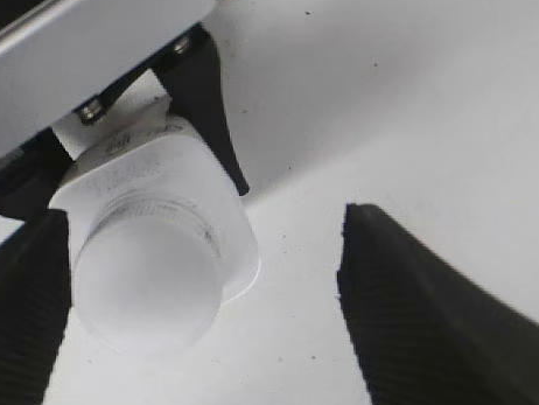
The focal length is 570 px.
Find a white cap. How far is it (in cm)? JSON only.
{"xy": [147, 284], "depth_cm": 14.5}
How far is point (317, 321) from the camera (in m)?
0.282
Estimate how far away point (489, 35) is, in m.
0.260
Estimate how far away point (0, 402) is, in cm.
8.4
